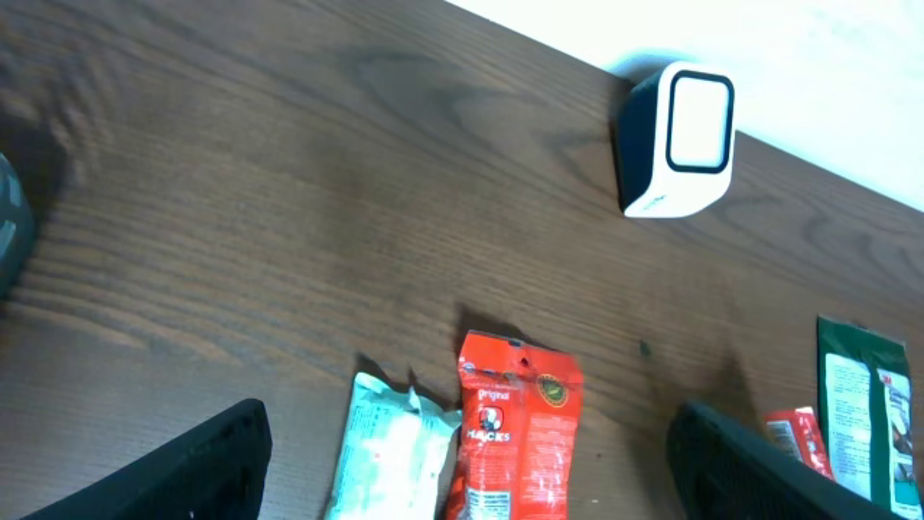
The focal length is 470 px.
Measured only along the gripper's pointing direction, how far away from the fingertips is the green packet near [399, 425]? 16.5 cm
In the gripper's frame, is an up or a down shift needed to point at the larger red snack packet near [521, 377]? down
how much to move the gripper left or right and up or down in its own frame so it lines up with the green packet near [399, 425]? 4.5 cm to the left / 16.8 cm down
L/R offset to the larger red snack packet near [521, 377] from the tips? 4.3 cm to the right
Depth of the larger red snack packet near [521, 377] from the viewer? 35.4 cm
